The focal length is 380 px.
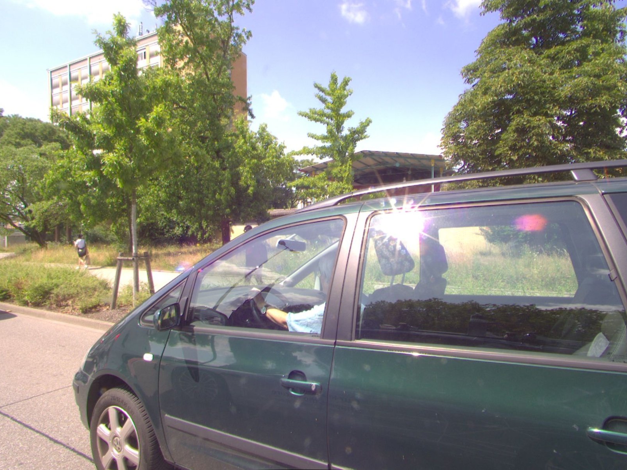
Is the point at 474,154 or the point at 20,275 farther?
the point at 474,154

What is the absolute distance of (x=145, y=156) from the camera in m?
7.38

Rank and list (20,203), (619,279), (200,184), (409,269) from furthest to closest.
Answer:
(20,203) → (200,184) → (409,269) → (619,279)

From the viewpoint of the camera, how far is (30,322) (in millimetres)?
7317

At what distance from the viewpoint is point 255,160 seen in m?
17.3

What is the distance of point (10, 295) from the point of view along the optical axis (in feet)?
32.1

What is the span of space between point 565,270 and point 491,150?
547 inches

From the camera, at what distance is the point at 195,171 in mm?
19214

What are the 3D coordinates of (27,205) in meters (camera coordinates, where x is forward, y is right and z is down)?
(29.46, -22.47, -2.27)

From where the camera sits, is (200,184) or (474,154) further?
(200,184)

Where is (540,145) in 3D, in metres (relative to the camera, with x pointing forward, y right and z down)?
(12.04, 6.93, -2.63)

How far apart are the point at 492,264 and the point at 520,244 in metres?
0.13

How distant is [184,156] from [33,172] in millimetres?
24596

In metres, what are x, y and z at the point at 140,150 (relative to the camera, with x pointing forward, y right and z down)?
(7.42, -3.38, -1.59)

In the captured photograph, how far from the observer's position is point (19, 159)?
26.5 metres

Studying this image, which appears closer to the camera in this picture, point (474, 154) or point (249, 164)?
point (474, 154)

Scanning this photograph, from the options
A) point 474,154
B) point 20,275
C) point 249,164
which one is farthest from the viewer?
point 249,164

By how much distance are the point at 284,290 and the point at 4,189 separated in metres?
31.5

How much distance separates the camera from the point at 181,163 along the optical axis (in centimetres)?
842

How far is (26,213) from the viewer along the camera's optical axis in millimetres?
28695

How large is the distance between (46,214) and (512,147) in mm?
28970

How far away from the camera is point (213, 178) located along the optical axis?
19143 millimetres

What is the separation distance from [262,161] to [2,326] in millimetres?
11633
